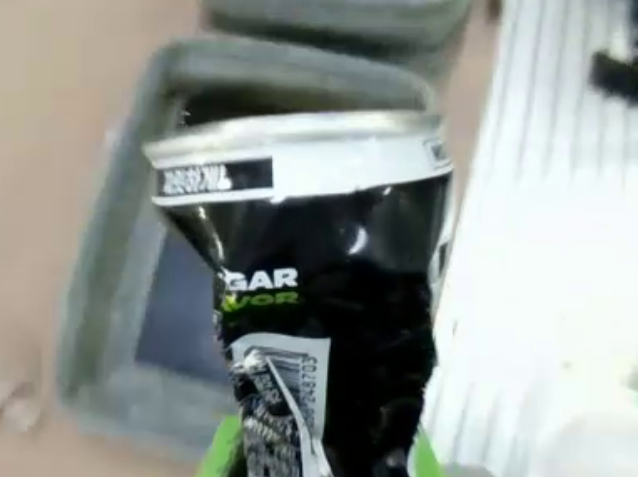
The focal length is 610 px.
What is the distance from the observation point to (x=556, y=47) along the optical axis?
0.66 meters

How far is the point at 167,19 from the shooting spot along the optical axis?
526mm

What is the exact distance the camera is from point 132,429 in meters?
0.40

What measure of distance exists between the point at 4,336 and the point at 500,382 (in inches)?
18.52

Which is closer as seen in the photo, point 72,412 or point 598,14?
point 72,412

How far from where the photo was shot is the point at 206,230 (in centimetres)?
9.9

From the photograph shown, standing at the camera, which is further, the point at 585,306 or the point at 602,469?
the point at 585,306

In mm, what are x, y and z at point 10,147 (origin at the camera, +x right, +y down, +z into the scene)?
(-282, -88, 505)

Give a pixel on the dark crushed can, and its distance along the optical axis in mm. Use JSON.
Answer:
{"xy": [318, 277], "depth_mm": 97}

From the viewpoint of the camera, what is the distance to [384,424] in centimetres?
10.5

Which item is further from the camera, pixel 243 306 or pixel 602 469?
pixel 602 469

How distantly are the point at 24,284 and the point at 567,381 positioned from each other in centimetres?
52.4

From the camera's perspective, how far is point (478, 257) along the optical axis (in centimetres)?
60.5

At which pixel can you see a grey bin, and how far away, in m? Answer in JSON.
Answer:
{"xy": [119, 259], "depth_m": 0.455}

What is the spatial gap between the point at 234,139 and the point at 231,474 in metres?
0.07

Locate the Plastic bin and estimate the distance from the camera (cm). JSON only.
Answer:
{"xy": [324, 5], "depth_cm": 42.9}

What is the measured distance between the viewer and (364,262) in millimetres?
97

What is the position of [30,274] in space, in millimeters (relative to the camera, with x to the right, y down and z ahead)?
(-247, 28, 479)

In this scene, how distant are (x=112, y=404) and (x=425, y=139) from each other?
1.262 feet

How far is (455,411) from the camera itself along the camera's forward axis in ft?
1.89
